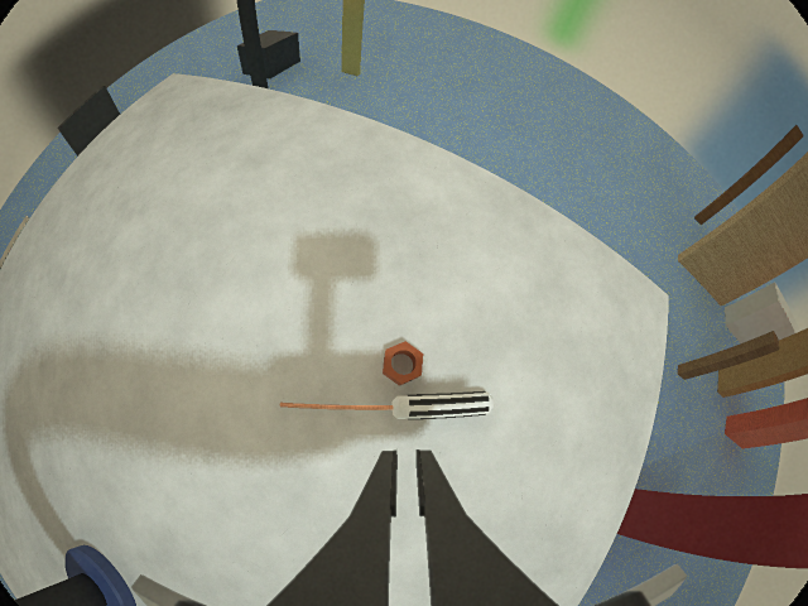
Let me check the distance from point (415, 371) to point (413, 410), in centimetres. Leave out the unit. 3
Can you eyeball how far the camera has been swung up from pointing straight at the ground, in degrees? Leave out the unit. 22
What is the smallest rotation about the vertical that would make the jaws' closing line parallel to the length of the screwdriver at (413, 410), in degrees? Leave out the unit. 0
